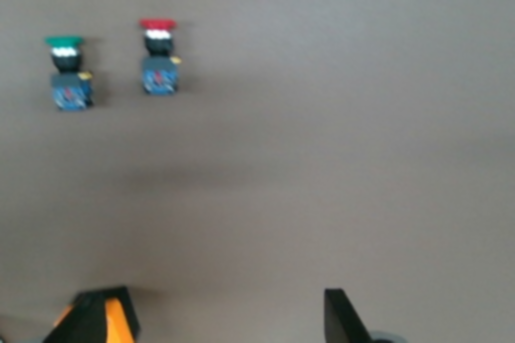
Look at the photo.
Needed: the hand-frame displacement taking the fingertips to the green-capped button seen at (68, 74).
Left by 172 mm; up by 126 mm; forward by 253 mm.
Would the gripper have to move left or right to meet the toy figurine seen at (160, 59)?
Left.
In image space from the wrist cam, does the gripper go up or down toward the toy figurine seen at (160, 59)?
Up.
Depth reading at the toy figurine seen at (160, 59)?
About 394 mm.
